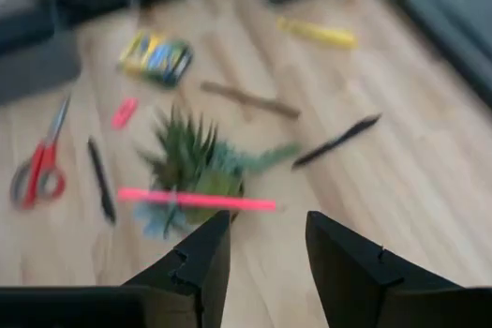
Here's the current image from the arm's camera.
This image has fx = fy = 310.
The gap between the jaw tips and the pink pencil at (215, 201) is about 22cm.
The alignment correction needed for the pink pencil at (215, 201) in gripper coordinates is 4cm left and 9cm down.
